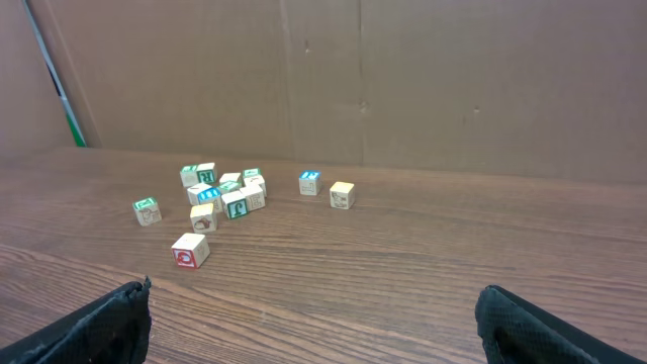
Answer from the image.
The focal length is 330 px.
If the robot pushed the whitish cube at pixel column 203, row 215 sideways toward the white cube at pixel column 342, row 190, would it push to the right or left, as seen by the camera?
Right.
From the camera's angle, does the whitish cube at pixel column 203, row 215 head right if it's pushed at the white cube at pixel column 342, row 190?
Yes.
